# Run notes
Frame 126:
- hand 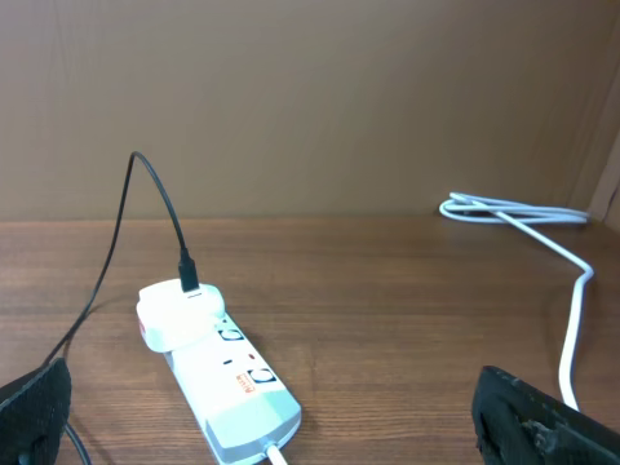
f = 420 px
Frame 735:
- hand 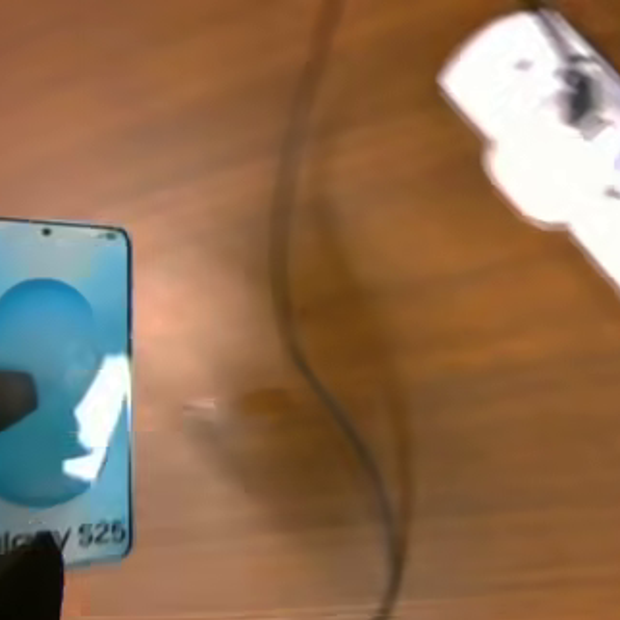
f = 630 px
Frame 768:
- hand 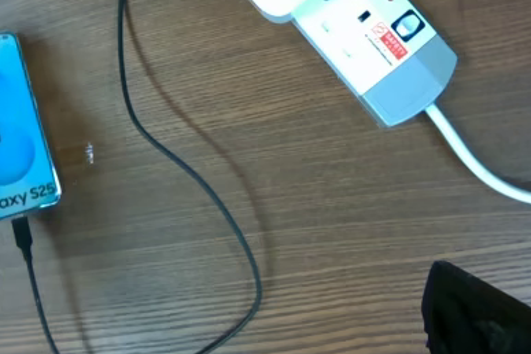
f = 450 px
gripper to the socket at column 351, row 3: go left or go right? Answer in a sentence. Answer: That's right.
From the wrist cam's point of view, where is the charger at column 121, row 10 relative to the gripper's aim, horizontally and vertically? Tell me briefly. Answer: Approximately 7.2 centimetres left and 0.2 centimetres up.
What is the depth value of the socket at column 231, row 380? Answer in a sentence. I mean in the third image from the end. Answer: The camera is 31.1 centimetres from the socket at column 231, row 380.
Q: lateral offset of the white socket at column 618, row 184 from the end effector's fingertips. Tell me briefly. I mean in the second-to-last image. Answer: Probably 12.4 centimetres right.
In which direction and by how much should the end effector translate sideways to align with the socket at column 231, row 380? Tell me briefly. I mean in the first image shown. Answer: Around 3.1 centimetres left.
